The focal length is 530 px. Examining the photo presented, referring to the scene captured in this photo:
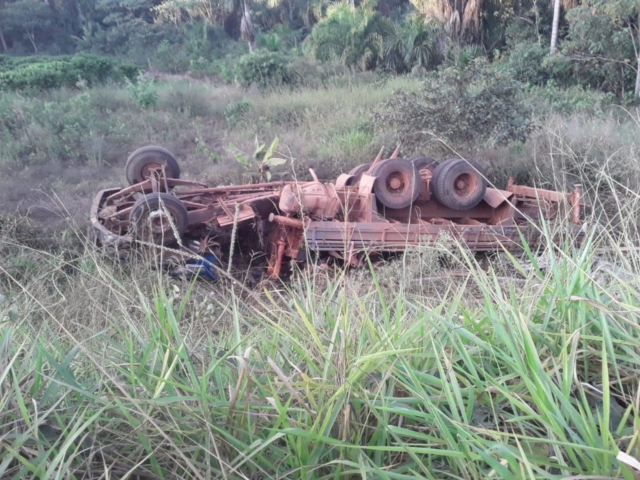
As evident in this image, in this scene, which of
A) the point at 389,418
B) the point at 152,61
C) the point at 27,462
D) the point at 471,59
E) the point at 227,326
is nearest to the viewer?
the point at 27,462

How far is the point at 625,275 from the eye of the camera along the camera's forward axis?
277 cm

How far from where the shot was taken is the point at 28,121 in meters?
13.7

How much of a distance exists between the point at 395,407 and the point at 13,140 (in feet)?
43.9

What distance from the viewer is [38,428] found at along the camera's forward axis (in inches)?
71.6

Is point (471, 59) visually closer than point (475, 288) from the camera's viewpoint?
No

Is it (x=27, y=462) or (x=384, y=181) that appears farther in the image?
(x=384, y=181)

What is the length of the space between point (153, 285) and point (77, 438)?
1.40m

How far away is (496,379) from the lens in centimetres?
190

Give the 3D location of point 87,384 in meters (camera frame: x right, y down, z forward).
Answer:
(-0.90, 0.56, 2.04)

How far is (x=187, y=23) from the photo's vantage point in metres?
36.7

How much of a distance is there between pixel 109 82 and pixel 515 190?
16998 mm

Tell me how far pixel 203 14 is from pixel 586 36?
2706 cm

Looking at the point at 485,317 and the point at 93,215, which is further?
the point at 93,215

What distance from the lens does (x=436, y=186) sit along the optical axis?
6645mm

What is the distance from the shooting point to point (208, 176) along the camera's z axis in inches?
423

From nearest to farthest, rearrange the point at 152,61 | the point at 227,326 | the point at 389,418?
the point at 389,418, the point at 227,326, the point at 152,61

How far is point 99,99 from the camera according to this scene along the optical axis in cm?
1608

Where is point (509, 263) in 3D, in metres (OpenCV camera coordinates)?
(1.89, 0.23, 5.26)

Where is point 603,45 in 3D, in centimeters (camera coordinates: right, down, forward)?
(985, -676, 1836)

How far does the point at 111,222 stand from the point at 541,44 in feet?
67.6

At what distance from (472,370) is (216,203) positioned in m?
5.39

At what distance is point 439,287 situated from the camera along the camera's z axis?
4.25 m
